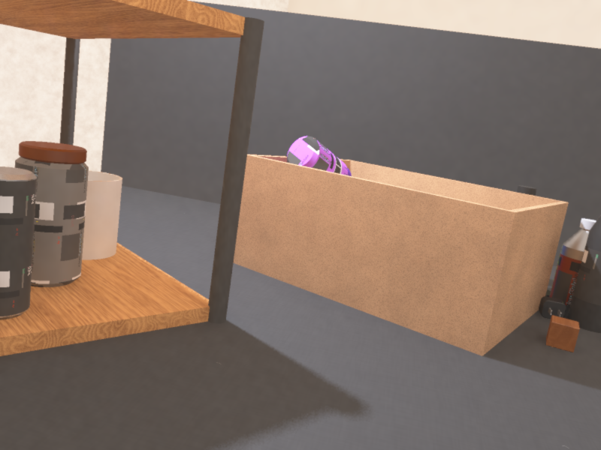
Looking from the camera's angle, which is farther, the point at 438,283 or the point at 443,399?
the point at 438,283

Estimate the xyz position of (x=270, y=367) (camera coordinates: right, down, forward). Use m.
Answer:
(-0.029, 0.136, 0.518)

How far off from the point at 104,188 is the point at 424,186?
541 mm

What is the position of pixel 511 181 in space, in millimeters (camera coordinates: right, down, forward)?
(526, -110, 1352)

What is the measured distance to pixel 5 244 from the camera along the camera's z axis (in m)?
0.475

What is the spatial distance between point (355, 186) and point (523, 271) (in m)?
0.239

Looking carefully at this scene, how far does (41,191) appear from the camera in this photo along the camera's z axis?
55.7cm

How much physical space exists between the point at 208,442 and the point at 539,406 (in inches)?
12.75

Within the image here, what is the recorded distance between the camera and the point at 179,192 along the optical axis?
1.540 metres

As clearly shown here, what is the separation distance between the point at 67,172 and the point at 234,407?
30.4cm

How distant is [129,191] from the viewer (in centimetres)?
132.0

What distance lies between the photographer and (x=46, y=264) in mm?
575

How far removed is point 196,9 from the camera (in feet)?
1.658

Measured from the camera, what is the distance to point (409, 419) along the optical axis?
46.1 centimetres

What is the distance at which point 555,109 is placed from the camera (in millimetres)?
1305

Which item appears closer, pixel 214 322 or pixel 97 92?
pixel 214 322

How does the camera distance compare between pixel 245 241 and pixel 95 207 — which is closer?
pixel 95 207
